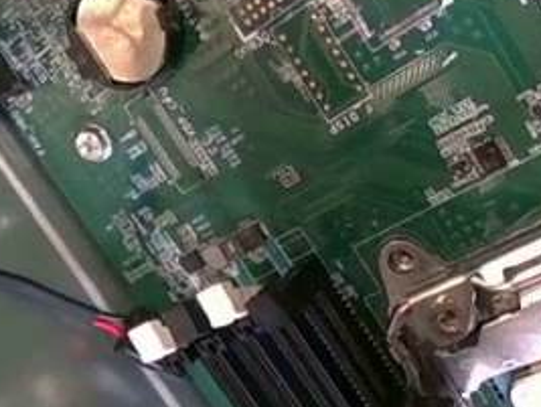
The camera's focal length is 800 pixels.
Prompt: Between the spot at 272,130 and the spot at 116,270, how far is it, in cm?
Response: about 5.5 cm

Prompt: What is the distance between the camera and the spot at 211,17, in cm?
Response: about 15.5 cm

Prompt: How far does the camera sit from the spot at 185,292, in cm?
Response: about 18.2 cm

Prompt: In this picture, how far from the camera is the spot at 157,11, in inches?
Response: about 6.0 in

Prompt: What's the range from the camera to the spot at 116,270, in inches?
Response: about 7.4 in

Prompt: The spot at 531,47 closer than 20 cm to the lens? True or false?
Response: true

